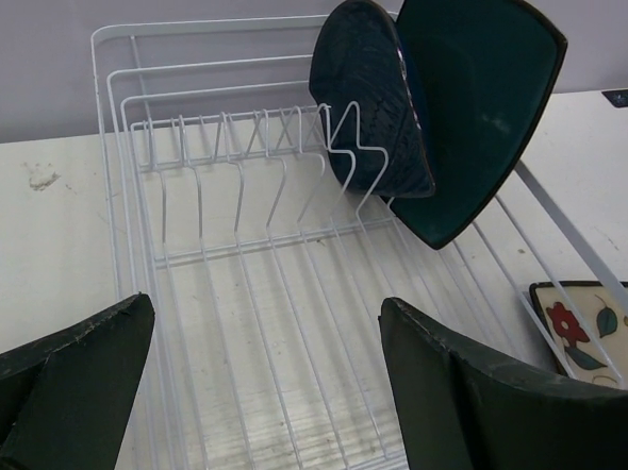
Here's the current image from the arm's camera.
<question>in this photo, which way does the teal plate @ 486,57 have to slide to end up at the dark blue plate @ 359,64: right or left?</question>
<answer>left</answer>
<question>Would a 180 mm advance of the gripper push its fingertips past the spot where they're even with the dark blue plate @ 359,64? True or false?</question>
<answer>False.</answer>
